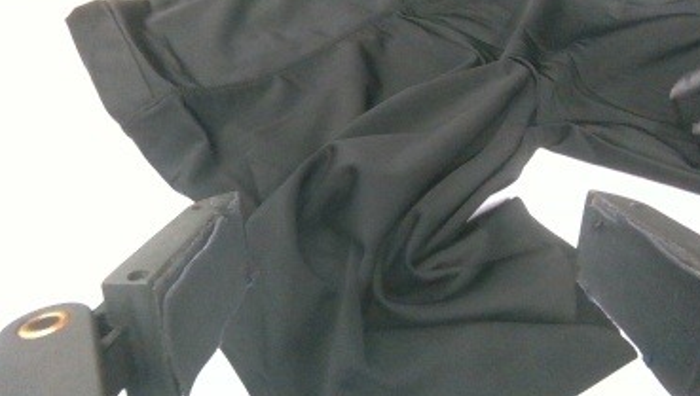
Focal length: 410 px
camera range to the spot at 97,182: 20 cm
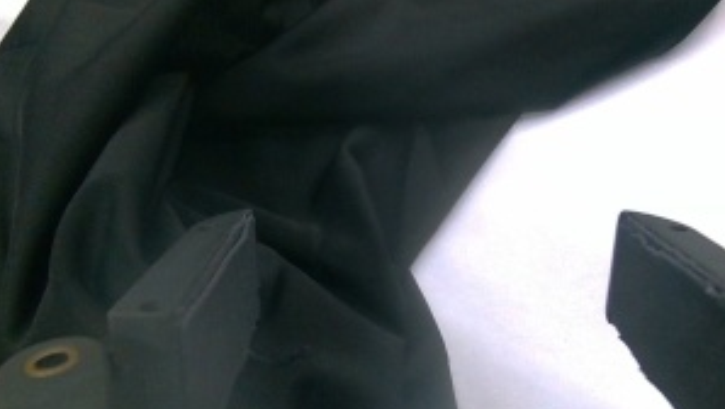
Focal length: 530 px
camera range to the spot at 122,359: 6 cm
